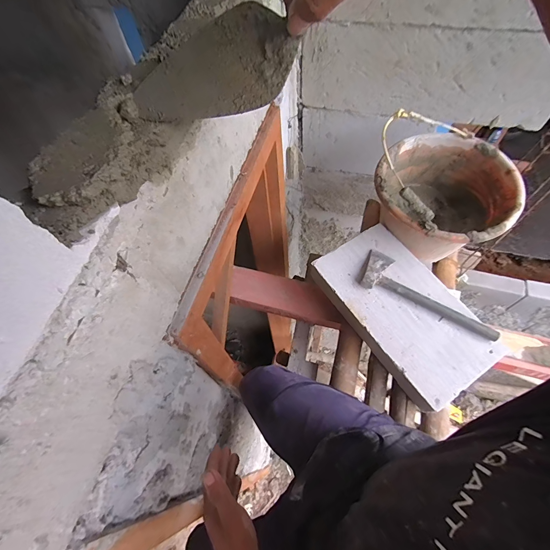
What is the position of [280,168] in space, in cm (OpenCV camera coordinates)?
(1.4, -24.4, 70.0)

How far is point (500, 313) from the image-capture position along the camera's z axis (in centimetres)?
135.8

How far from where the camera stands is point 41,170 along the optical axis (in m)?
0.25

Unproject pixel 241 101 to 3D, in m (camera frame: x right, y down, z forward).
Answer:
(-0.029, -0.154, 0.271)

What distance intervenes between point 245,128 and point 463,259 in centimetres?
117.5

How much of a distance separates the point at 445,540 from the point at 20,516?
304 millimetres

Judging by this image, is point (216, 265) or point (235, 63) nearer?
point (235, 63)

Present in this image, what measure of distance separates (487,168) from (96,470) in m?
0.84

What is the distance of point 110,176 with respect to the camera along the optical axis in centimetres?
24.8

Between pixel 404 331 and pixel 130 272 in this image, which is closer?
pixel 130 272

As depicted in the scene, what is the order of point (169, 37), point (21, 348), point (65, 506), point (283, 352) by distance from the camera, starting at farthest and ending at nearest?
point (283, 352) → point (169, 37) → point (65, 506) → point (21, 348)

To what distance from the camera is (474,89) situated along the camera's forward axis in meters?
0.71

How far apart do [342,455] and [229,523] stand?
0.736 ft

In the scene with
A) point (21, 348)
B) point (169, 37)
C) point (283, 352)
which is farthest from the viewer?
point (283, 352)

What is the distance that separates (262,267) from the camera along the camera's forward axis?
102.0 centimetres

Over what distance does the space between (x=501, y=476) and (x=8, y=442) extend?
336 mm

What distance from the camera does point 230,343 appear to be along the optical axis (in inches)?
94.41

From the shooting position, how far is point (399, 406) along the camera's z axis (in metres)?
0.64

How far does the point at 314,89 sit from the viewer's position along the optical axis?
80.8 cm

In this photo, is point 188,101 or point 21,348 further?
point 188,101

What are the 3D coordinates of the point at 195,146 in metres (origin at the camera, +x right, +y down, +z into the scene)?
(-0.093, -0.150, 0.356)

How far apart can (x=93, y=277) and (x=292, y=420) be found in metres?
0.44

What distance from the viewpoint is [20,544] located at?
0.22m
